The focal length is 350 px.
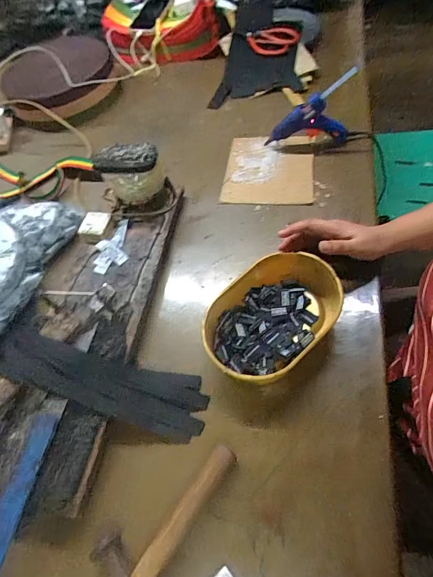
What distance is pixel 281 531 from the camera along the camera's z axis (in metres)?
0.367

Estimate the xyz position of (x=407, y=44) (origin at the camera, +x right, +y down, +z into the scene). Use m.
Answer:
(0.762, -0.977, 1.396)

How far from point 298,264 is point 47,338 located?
33.9 cm

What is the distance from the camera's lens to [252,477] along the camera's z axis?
0.396m

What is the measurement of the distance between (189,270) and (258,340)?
16.8 centimetres

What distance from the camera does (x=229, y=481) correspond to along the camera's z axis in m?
0.397

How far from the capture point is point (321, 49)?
85.5 centimetres

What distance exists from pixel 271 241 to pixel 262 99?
1.260 feet

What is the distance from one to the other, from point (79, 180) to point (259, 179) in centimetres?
36.2

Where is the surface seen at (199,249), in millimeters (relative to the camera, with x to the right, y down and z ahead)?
(-27, -64, 571)

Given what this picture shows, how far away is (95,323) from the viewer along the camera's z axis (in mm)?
456

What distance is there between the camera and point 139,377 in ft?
1.462

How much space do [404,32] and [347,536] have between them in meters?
1.712

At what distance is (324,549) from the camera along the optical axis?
1.155 feet

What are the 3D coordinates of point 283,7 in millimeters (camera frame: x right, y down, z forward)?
(163, -682, 845)

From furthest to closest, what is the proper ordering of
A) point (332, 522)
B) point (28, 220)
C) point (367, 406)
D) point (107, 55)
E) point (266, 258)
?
point (107, 55) → point (28, 220) → point (266, 258) → point (367, 406) → point (332, 522)

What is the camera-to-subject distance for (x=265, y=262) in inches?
18.79

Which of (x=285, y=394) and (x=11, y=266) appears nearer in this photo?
(x=285, y=394)

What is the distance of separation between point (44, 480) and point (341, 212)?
553 millimetres

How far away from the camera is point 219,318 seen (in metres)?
0.472

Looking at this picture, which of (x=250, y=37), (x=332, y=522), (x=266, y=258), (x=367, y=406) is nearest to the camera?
(x=332, y=522)

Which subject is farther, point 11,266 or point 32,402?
point 11,266

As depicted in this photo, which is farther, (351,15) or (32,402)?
(351,15)
